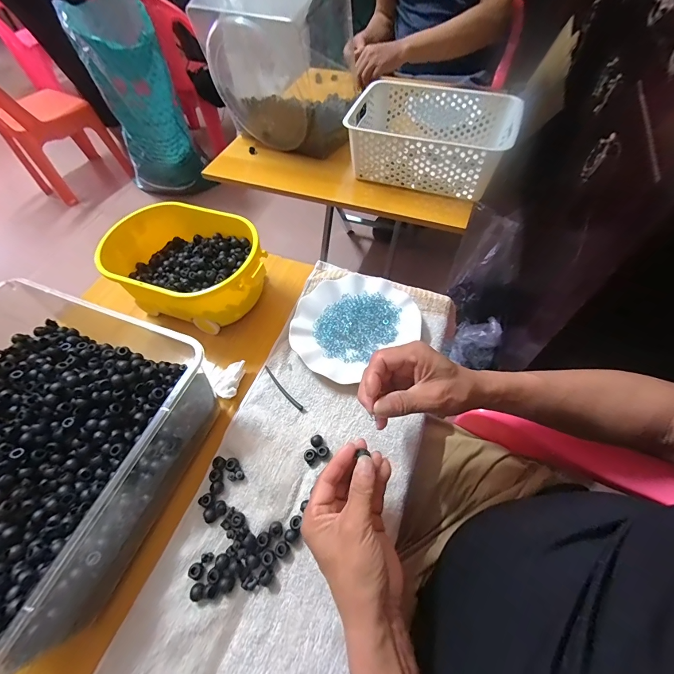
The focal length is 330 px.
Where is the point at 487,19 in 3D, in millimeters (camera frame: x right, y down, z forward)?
(426, -901, 944)

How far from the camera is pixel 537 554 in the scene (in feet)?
0.926

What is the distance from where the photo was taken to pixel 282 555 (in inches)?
13.93

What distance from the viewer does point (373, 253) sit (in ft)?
4.425

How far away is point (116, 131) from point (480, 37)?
1574mm

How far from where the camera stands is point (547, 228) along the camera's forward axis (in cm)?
87.1

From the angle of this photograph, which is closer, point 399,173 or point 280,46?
point 399,173

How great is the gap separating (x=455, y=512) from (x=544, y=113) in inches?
59.18

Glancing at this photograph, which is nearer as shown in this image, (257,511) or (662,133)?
(257,511)

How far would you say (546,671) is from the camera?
8.81 inches

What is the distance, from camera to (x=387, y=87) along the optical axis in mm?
711

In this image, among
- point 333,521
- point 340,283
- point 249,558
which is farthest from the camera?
point 340,283

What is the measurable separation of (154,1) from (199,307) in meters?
1.349

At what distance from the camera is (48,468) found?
0.369 metres

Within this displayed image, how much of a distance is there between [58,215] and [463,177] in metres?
1.777

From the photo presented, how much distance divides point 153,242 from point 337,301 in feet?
1.085

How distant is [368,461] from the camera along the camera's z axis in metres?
0.313

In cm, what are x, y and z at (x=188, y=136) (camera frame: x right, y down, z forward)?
(-60.3, -81.6, 135.6)

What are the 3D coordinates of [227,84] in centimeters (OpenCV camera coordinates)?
(-23.2, -53.4, 70.5)

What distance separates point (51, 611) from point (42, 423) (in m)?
0.192

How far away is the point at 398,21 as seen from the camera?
3.425ft

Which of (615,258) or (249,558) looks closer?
(249,558)

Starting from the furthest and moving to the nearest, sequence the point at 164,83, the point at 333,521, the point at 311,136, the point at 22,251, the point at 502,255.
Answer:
the point at 22,251, the point at 164,83, the point at 502,255, the point at 311,136, the point at 333,521
